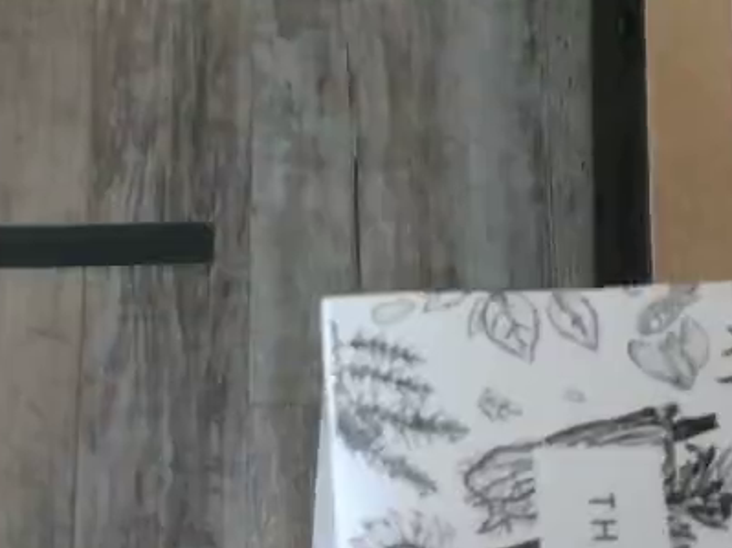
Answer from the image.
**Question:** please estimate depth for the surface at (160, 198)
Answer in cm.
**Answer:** 48.7 centimetres or so.

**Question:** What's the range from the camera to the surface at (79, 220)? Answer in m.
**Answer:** 0.482 metres from the camera.

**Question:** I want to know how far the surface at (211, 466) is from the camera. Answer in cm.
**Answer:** The depth is 46.2 centimetres.

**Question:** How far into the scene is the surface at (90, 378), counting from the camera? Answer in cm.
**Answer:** The surface at (90, 378) sits about 46.7 centimetres away.

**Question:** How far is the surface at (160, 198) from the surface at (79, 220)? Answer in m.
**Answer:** About 0.037 metres apart.

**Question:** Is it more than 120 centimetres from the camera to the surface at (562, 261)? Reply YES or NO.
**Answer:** NO

